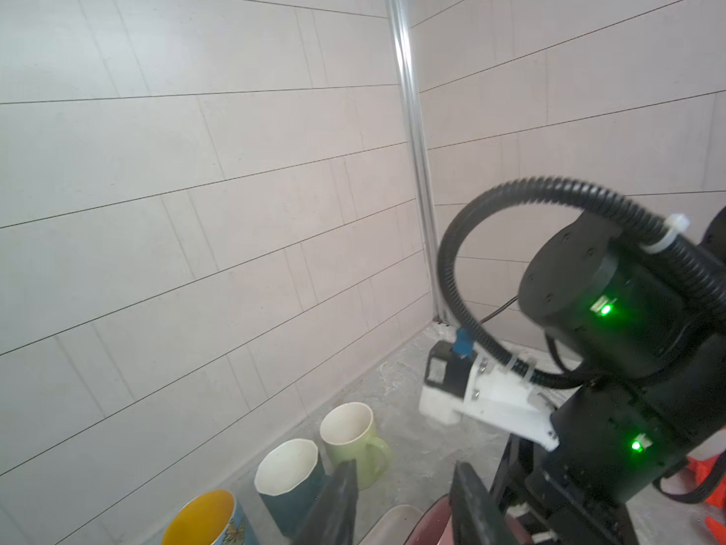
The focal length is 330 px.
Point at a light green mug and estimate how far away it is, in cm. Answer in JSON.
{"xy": [343, 426], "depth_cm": 53.3}
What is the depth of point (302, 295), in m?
0.684
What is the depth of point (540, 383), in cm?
21.9
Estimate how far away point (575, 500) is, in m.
0.179
